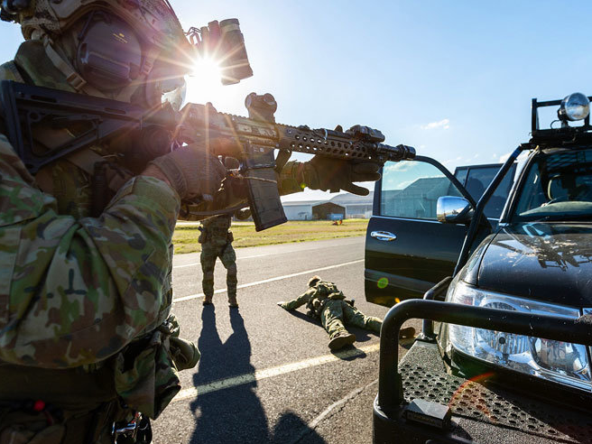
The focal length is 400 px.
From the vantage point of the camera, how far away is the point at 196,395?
11.1 ft

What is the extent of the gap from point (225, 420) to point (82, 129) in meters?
2.28

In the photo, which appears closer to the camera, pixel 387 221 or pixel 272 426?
pixel 272 426

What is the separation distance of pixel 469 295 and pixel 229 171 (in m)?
1.34

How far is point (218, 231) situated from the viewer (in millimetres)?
6319

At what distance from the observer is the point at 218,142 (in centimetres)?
216

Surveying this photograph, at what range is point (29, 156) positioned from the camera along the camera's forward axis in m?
1.35

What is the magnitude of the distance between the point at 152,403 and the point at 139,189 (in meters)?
0.73

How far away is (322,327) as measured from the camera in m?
5.06

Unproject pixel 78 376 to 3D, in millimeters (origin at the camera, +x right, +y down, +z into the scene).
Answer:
(-693, 495, 1335)

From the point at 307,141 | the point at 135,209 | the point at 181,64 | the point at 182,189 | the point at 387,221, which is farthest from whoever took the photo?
the point at 387,221

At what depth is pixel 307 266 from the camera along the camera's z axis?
32.3 feet

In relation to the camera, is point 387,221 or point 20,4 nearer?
point 20,4

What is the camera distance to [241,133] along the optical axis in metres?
2.34

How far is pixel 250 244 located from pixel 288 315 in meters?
10.8

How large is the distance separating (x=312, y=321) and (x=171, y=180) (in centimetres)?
422

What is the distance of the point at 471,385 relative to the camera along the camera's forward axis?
160 cm

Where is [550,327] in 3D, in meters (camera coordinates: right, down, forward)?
(0.71, 0.29, 1.06)

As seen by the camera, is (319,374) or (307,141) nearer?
(307,141)

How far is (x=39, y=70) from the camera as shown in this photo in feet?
5.18

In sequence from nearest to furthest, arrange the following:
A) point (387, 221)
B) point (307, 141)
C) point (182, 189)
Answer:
point (182, 189) < point (307, 141) < point (387, 221)

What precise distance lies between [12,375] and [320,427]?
6.86ft

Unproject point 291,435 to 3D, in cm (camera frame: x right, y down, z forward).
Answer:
(-2, 144, 272)
